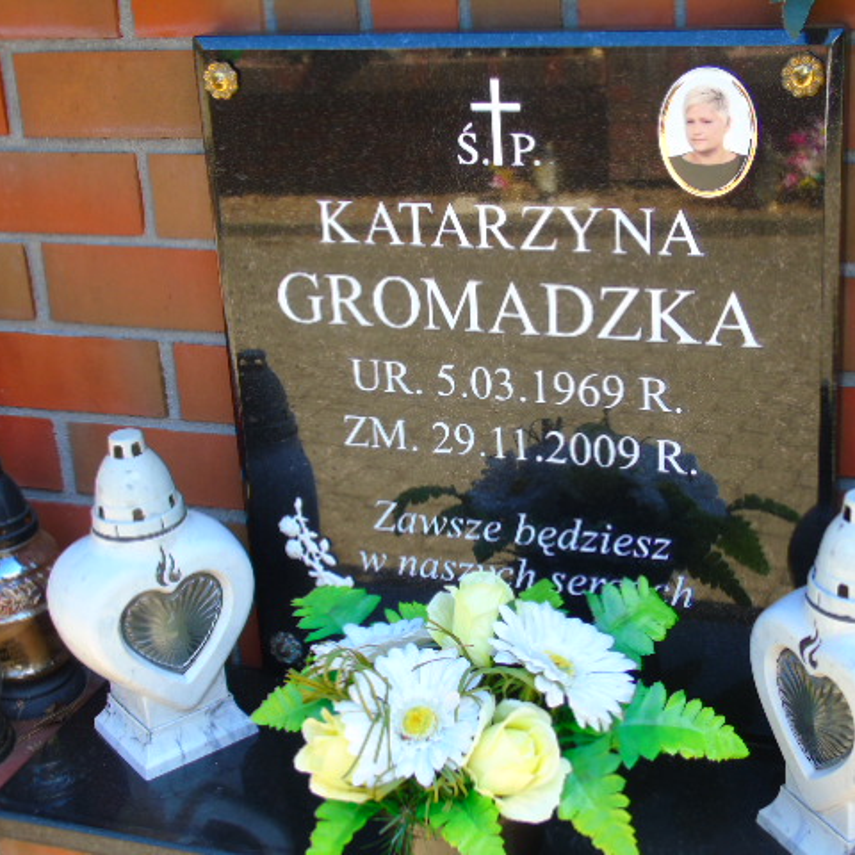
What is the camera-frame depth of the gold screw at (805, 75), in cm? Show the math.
Edge pixels: (803, 53), (803, 98)
Actual span across the view: about 2.8 cm
Apparent span = 98 - 53 = 45 px
Focal length: about 1510 px
Distance from the camera = focal length * actual span / apparent span = 1510 * 2.8 / 45 = 94.0 cm
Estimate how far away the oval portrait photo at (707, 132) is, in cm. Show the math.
Edge pixels: (707, 66), (707, 198)
Actual span across the view: about 8.6 cm
Apparent span = 198 - 66 = 132 px
Distance from the camera = focal length * actual span / apparent span = 1510 * 8.6 / 132 = 98.4 cm
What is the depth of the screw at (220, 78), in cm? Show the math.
Edge pixels: (220, 61), (220, 100)
Actual span across the view: about 2.8 cm
Apparent span = 100 - 61 = 39 px
Distance from the camera = focal length * actual span / apparent span = 1510 * 2.8 / 39 = 108.4 cm
